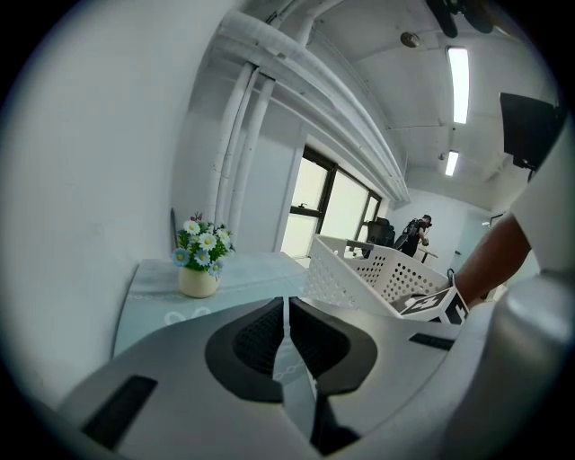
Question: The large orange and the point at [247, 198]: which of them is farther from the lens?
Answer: can't see any large orange

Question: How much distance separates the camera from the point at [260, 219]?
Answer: about 1.381 m

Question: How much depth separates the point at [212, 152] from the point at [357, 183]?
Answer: about 1.740 m

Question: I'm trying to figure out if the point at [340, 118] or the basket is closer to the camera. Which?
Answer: the basket

